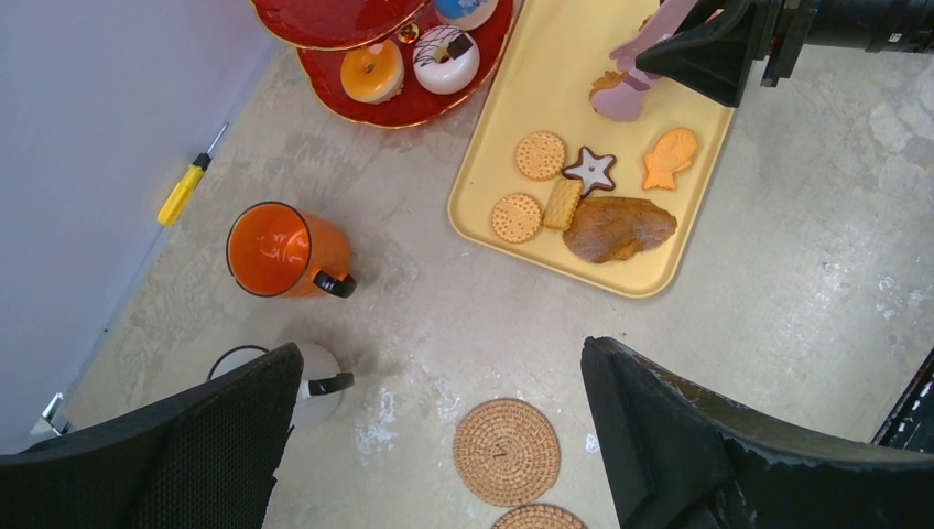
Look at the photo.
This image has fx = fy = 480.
The orange mug located at column 286, row 247 and the white mug located at column 325, row 382 differ in distance from the gripper's fingertips, and the closer object is the white mug.
Left/right direction to push the star to the white mug located at column 325, row 382: left.
Considering only the image's vertical axis, the way the white mug located at column 325, row 382 lies from the star is down.
